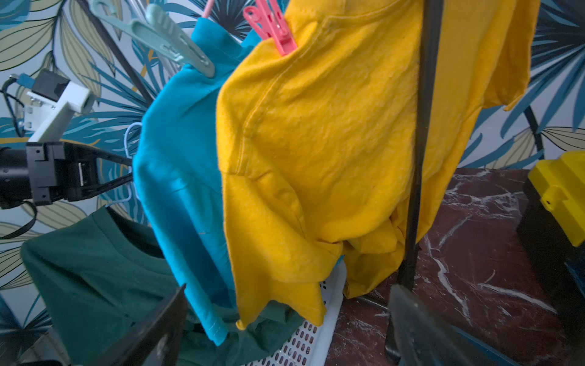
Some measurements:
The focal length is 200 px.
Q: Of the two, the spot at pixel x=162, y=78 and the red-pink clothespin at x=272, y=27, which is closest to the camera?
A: red-pink clothespin at x=272, y=27
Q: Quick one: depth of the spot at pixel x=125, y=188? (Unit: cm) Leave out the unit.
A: 69.4
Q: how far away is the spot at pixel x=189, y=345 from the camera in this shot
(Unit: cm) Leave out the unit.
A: 33.6
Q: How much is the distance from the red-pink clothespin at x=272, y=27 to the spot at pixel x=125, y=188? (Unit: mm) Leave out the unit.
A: 777
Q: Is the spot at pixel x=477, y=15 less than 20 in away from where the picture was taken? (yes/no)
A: yes
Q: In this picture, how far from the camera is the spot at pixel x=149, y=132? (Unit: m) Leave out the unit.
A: 0.136
